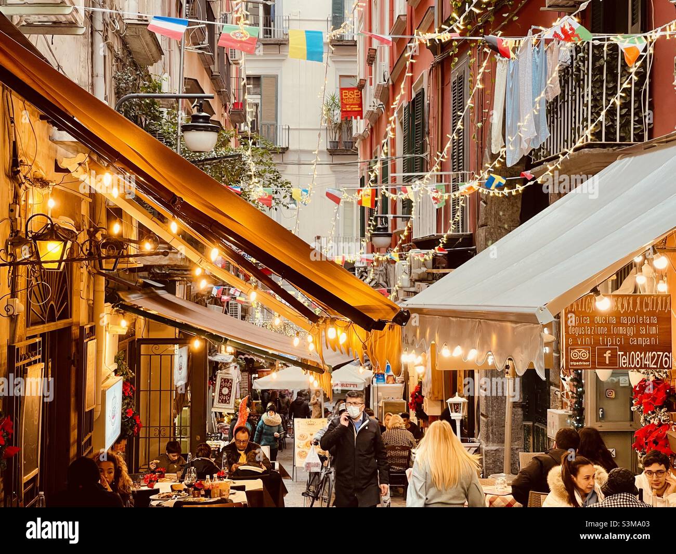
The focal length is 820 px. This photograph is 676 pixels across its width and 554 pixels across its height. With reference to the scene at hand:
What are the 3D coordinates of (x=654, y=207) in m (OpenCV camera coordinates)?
(2.39, -0.53, 6.16)

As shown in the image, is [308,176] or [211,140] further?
[308,176]

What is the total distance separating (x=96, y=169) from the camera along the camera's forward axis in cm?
862

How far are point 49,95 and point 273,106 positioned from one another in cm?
2991

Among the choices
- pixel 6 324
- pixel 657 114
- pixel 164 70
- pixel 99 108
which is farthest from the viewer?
pixel 164 70

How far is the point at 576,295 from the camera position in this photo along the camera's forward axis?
470 cm

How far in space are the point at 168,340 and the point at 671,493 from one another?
8526 mm

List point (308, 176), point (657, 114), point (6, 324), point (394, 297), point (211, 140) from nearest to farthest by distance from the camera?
point (6, 324) < point (657, 114) < point (211, 140) < point (394, 297) < point (308, 176)

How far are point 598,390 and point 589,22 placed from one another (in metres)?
4.57

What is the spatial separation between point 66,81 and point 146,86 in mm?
7715

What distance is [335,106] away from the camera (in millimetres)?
33531

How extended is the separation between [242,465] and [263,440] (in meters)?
3.88

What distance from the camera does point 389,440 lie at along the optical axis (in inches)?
531

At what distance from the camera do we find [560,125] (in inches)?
372

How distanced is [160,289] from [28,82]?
740 centimetres

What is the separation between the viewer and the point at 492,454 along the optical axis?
44.1 feet

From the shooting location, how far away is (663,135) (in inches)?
304

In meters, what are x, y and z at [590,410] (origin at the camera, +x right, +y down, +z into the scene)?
(3.26, 1.72, 10.50)

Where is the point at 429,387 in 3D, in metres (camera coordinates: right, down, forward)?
(1.91, 2.29, 16.94)

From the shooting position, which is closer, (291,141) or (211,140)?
(211,140)

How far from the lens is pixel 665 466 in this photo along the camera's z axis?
22.4ft

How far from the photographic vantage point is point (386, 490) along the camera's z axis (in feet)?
29.1

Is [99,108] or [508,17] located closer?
[99,108]
